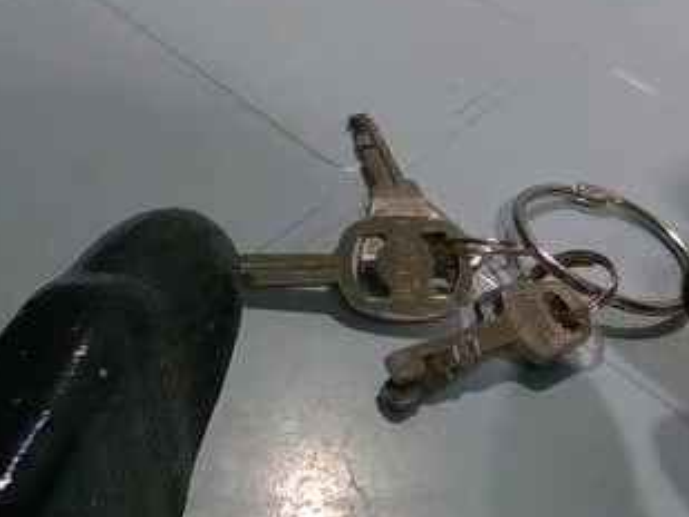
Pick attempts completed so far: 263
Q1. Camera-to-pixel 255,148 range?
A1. Approximately 19.3 centimetres.

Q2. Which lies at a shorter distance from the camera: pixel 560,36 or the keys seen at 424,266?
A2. Looks like the keys seen at 424,266.

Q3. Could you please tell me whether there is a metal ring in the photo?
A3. Yes, there is a metal ring in view.

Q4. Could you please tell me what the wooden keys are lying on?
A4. The keys are metal, on a pale, glossy surface.

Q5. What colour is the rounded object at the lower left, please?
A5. Black.

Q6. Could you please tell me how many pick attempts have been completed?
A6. 263 pick attempts.

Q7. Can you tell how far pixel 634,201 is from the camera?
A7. Roughly 19.6 centimetres.

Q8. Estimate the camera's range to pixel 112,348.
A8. It's 7.4 centimetres away.

